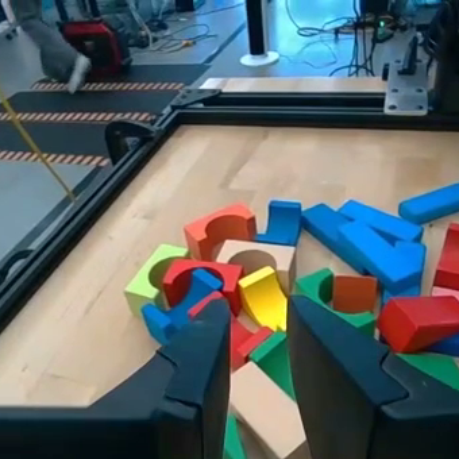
What's the forward offset of the plain wooden block at x=255, y=255 from the fingertips along the tool axis in centimetres? Answer: Approx. 24 cm.
Does the hand's line of travel pass the plain wooden block at x=255, y=255 at a distance of 4 cm or less? Answer: No.
